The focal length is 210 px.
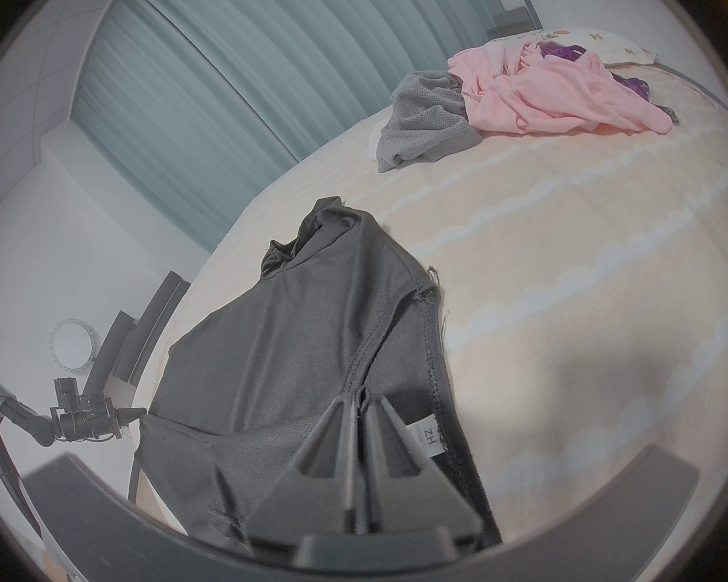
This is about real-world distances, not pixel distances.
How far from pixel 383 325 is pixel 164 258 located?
9.139ft

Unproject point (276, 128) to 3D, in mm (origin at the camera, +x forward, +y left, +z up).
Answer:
(1146, 592, 1113)

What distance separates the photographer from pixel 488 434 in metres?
0.077

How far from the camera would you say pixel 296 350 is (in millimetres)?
163

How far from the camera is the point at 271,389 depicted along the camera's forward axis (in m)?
0.152

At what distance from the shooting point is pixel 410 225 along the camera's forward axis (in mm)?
185

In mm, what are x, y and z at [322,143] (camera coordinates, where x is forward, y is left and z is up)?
(1239, 274, 1001)

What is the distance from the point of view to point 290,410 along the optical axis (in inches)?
5.21

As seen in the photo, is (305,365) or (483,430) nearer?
(483,430)

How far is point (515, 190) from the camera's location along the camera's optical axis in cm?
14.2

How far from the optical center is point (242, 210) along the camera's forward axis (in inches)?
67.60

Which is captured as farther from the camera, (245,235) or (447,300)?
(245,235)

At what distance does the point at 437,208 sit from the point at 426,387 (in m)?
0.150

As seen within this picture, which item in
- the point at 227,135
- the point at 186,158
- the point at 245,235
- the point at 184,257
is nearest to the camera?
the point at 245,235

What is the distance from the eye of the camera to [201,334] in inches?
11.83

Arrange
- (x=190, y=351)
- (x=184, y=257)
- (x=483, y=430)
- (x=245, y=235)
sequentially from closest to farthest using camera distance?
(x=483, y=430) → (x=190, y=351) → (x=245, y=235) → (x=184, y=257)

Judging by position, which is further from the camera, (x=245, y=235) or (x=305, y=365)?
(x=245, y=235)

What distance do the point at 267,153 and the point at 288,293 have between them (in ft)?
5.252

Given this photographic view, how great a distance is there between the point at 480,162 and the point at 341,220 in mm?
163

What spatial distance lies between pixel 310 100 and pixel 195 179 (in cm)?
131.3

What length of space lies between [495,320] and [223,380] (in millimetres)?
259

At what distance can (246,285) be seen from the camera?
32.8 cm

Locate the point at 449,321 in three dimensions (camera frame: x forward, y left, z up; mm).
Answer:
(119, -50, -18)
